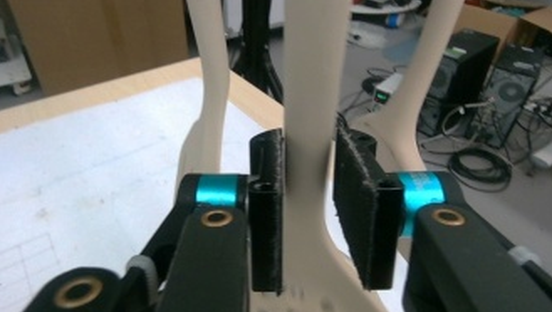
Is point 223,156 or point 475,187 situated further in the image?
point 475,187

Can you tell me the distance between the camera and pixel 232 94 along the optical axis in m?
0.54

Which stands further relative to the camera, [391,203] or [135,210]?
[135,210]

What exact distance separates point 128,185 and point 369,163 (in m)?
0.35

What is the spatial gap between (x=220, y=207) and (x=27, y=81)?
2.03 metres

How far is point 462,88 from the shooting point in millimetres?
1456

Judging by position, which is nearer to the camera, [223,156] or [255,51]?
[223,156]

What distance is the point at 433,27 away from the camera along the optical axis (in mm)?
162

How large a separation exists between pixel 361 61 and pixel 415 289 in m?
2.22

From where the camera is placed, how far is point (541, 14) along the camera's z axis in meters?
2.00

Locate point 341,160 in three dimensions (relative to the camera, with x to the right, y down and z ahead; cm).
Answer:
(1.7, 0.1, 9.7)

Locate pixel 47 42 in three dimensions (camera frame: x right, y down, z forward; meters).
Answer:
(-1.000, -0.496, 1.565)

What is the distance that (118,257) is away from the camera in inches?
12.48

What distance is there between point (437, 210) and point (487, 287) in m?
0.02

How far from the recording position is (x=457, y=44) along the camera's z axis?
4.790 ft

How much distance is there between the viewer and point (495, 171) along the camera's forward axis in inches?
54.96

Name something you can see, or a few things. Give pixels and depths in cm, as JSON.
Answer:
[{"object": "skimmer handle", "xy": [311, 72], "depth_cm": 9.3}]

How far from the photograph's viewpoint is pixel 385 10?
2.47 metres
